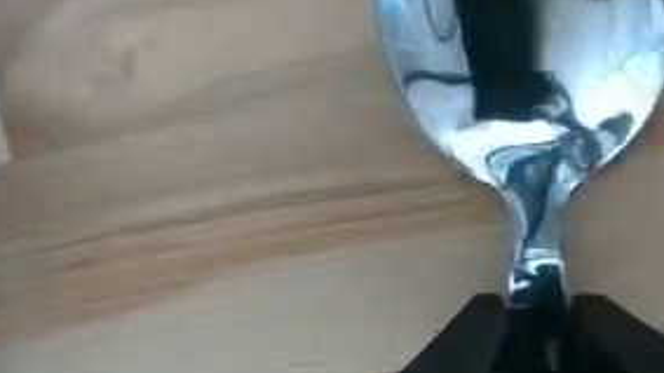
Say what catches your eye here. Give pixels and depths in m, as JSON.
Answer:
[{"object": "teal-handled steel spoon", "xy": [529, 31], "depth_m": 0.091}]

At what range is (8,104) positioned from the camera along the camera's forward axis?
122 millimetres

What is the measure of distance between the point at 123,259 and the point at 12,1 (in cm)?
4.0

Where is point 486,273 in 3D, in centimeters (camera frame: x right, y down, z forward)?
(2.1, 1.2, 10.0)

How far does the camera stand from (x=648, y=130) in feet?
0.304

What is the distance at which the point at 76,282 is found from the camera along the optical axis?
0.402ft

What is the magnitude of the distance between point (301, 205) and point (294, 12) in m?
0.025

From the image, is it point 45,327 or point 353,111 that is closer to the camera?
point 353,111

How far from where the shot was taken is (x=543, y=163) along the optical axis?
0.303 ft

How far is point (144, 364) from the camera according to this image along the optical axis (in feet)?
0.396

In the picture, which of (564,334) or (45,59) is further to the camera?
(45,59)

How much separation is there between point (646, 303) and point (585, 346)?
10mm

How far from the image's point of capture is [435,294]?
10.2 centimetres

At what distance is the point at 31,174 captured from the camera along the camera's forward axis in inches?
4.83

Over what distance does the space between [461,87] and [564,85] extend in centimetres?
1.3

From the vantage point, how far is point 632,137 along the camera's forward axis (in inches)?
3.51

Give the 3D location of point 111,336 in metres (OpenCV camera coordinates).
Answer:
(-0.032, 0.023, 0.122)
